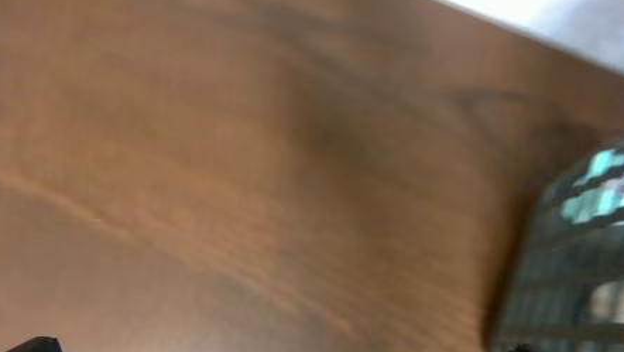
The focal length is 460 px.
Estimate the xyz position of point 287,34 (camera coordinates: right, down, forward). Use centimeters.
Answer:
(-2.6, -14.2, 47.0)

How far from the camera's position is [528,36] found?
49.9 centimetres

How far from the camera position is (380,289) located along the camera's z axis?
410mm

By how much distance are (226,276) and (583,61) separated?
42.4 centimetres

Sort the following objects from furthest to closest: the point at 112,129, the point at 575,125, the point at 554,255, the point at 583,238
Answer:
the point at 575,125 > the point at 112,129 > the point at 554,255 > the point at 583,238

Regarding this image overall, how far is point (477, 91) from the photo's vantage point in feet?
1.56

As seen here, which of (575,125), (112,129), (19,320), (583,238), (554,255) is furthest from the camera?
(575,125)

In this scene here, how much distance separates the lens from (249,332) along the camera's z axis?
0.39 meters

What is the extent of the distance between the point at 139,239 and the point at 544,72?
1.420ft

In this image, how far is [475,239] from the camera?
431 millimetres

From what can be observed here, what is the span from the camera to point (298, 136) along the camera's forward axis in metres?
0.44

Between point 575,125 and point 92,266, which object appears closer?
point 92,266

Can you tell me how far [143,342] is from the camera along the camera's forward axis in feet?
1.23

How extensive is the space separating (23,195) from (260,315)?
0.792 feet

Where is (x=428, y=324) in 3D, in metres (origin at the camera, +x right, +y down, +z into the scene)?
(0.103, 0.132, 0.405)

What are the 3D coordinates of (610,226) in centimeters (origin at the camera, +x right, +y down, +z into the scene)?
(18.1, 3.1, 28.7)

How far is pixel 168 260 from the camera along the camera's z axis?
0.40 meters

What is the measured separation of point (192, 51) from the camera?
454mm

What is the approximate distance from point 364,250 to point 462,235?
0.305 ft

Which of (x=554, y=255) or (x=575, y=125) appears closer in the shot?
(x=554, y=255)

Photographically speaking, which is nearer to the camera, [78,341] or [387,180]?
[78,341]

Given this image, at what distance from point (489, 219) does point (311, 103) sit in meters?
0.20

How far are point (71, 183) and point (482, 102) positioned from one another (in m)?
0.40
